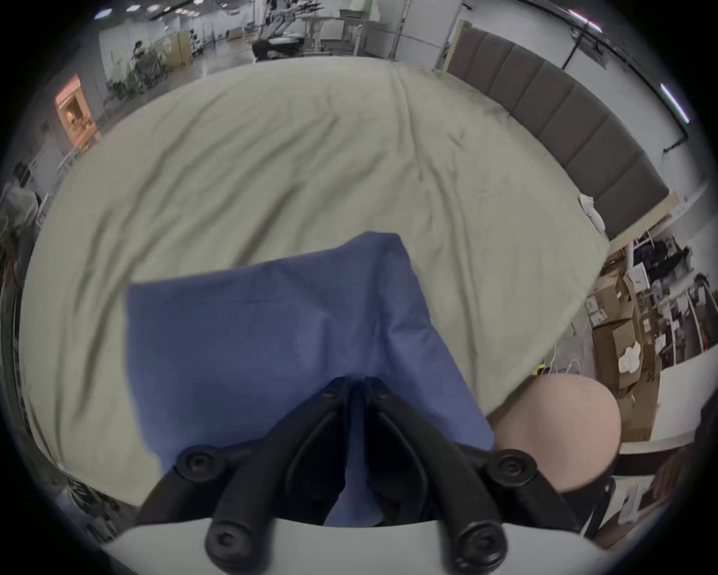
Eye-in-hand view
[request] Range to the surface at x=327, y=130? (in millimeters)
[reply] That's 219 millimeters.
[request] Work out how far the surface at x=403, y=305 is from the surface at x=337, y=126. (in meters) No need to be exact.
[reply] ~0.25 meters
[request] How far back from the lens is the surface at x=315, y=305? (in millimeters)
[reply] Approximately 123 millimeters.
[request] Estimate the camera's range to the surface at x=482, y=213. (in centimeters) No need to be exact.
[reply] Looks like 22 centimeters.
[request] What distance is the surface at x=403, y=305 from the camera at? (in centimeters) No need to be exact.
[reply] I'd estimate 13 centimeters.
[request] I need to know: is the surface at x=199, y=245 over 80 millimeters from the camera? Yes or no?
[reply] Yes
